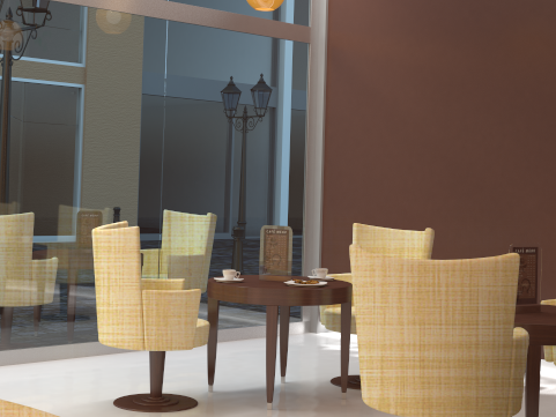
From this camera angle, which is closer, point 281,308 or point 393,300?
point 393,300

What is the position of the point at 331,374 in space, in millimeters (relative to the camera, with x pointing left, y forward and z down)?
(-357, 6965, 1112)

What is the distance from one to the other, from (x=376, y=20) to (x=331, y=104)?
84 cm

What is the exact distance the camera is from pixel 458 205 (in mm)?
7814

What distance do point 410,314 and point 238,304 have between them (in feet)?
14.3

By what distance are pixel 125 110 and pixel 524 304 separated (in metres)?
3.62

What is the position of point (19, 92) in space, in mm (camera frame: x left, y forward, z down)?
(1758, 6921, -785)

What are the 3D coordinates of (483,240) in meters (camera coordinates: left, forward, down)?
(-1.53, 7.64, 0.24)

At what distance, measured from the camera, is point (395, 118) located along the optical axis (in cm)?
828

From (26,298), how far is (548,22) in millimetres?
4114

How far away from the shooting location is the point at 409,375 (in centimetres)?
412

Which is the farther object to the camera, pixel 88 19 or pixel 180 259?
pixel 180 259

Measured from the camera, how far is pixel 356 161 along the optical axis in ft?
28.2

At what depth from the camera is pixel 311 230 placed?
890 cm

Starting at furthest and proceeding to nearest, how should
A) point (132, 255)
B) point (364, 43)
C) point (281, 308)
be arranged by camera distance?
point (364, 43) > point (281, 308) > point (132, 255)

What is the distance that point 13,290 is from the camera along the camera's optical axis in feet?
22.8

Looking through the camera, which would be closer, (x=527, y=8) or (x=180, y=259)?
(x=527, y=8)

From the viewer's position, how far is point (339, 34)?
874 cm

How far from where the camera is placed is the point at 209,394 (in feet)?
20.4

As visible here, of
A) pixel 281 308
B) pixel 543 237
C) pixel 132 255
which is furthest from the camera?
pixel 543 237

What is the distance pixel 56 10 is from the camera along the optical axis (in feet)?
23.2

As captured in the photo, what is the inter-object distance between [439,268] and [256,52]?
15.4ft

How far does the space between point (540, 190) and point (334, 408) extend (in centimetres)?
239
